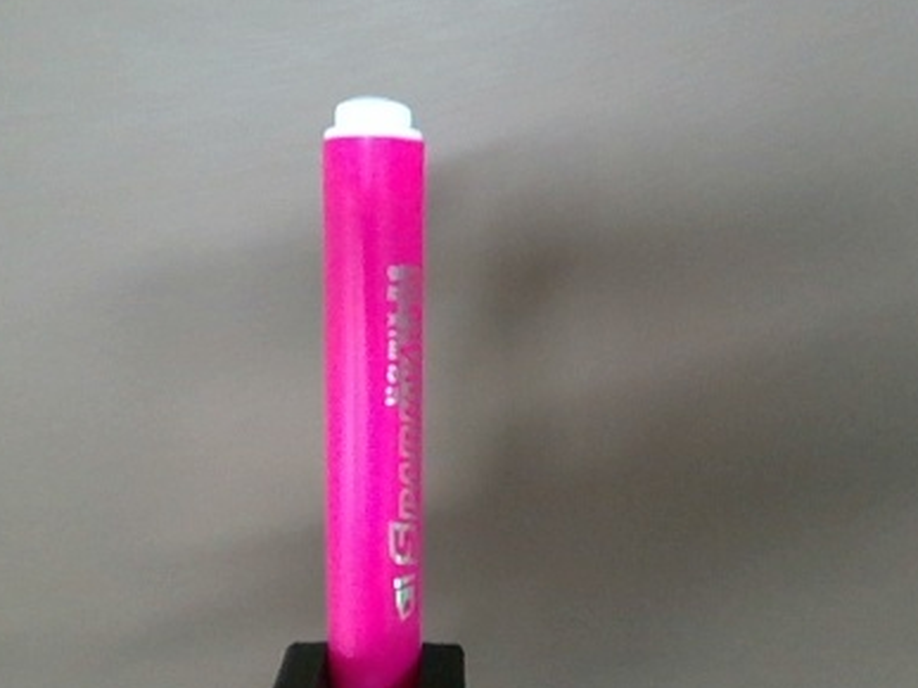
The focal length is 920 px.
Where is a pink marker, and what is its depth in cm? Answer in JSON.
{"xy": [371, 150], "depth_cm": 13.1}
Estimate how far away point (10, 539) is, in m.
0.217
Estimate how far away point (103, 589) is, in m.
0.219
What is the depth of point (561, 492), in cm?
21.0
